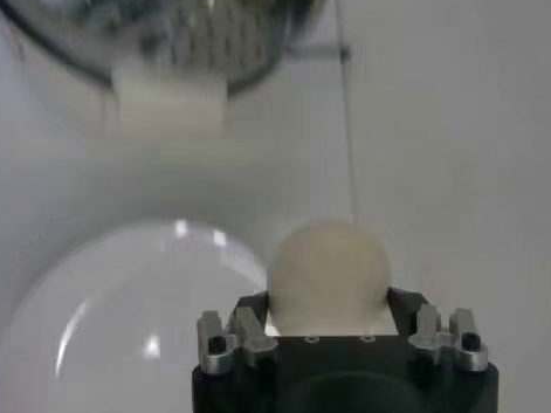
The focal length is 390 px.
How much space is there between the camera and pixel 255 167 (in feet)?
1.807

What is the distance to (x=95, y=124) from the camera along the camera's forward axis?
47.2cm

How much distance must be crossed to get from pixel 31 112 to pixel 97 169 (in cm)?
8.7

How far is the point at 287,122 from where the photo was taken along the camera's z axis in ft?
1.909

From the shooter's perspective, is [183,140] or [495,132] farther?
[495,132]

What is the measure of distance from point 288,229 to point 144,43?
30.4 centimetres

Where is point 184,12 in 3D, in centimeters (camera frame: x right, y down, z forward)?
(-8.6, -18.5, 37.9)

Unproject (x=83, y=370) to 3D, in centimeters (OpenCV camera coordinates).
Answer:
(-20.6, 17.7, 43.3)

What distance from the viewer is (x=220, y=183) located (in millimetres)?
526

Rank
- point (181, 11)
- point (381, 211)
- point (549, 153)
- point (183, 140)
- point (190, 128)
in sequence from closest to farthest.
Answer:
1. point (190, 128)
2. point (181, 11)
3. point (183, 140)
4. point (381, 211)
5. point (549, 153)

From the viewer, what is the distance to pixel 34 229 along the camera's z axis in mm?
434

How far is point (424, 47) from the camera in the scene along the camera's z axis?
64.4cm

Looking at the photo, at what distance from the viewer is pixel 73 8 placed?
33.7cm

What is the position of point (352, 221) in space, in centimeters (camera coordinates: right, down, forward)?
(12.5, 2.5, 61.2)

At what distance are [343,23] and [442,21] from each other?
17.9cm

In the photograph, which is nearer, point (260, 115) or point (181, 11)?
point (181, 11)

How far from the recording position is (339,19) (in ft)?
2.112

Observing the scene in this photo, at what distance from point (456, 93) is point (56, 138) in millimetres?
589

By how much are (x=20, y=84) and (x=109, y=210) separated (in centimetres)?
16.2

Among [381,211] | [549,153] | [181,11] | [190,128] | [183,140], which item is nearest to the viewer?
[190,128]

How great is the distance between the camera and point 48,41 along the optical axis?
0.297 m

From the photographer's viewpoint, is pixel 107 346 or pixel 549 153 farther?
pixel 549 153

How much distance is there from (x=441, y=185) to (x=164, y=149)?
1.421ft
